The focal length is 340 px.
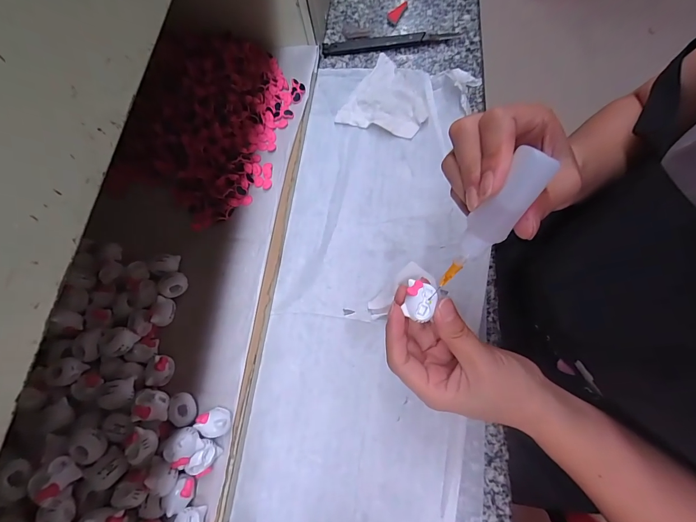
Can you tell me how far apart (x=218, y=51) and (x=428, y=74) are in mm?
245

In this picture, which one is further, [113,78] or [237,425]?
[237,425]

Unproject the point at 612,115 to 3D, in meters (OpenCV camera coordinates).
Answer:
(0.248, -0.136, 0.320)

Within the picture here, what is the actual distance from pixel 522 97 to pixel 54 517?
1854mm

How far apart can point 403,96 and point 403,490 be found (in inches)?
14.82

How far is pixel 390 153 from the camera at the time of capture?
36.7cm

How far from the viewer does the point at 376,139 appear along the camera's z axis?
0.373 m

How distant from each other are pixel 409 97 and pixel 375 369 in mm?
288

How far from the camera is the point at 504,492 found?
26.4 cm

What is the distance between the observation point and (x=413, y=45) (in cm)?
41.4

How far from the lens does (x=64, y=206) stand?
4.51 inches

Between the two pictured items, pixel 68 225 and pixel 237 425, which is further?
pixel 237 425

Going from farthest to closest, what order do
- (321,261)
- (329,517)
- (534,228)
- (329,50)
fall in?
1. (329,50)
2. (321,261)
3. (329,517)
4. (534,228)

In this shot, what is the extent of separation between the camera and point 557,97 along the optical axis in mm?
1525

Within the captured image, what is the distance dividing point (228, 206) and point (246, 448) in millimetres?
222

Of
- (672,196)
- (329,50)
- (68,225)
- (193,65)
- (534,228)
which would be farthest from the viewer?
(329,50)

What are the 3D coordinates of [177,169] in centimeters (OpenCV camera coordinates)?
(-17.7, -9.5, 35.5)

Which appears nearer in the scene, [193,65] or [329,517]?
[329,517]

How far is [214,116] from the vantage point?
0.359 m

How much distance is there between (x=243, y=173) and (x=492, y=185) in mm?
256

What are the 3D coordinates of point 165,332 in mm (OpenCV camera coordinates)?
(-166, 65, 311)

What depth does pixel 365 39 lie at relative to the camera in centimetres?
42.4

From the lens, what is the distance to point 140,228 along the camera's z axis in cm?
34.6
